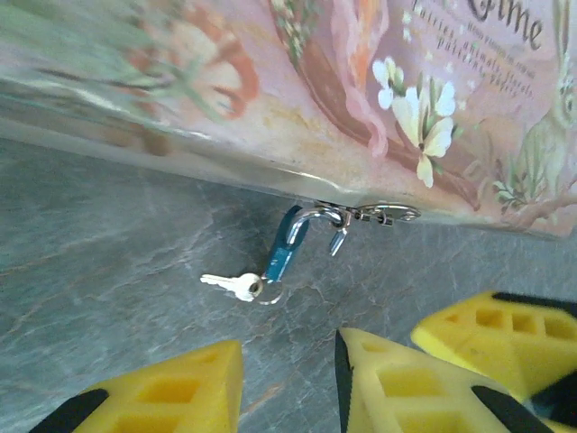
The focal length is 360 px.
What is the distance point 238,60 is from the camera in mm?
66

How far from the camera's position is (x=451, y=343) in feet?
0.496

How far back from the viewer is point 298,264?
18.4 cm

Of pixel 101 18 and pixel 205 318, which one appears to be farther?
pixel 205 318

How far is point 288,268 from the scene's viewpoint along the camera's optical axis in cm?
18.0

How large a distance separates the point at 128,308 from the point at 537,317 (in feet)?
0.548

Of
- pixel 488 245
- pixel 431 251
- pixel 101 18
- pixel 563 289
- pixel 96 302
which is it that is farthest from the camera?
pixel 563 289

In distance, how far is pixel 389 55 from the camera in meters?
0.090

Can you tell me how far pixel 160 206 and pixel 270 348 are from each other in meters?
0.090

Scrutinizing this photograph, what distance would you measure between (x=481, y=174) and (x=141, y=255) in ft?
0.419

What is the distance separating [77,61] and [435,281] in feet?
0.830

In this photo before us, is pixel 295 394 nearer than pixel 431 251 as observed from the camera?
Yes

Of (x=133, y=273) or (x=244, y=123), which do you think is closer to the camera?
(x=244, y=123)

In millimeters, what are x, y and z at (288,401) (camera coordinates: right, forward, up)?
(3, 186, -98)

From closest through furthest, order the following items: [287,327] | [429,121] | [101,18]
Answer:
1. [101,18]
2. [429,121]
3. [287,327]

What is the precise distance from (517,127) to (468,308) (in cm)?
7.8

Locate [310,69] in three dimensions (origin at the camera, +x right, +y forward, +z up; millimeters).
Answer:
(6, 76, 32)

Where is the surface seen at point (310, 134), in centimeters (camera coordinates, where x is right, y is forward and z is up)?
(0.6, 7.7, 1.8)

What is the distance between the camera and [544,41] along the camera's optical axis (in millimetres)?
135

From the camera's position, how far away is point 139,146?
0.065 m

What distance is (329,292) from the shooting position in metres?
0.197

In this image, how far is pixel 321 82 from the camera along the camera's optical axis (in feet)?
0.256

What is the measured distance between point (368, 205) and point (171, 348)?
10.6 centimetres
